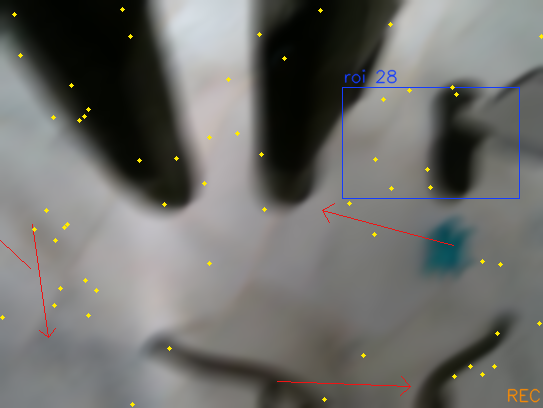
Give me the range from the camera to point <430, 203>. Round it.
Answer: 64 cm
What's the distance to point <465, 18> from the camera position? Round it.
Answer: 65 cm
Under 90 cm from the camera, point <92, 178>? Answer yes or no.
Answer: yes
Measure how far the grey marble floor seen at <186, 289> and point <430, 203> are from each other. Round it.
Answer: 46 cm
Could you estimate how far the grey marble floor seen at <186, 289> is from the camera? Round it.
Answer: 65 cm
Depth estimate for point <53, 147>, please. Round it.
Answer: 65 cm
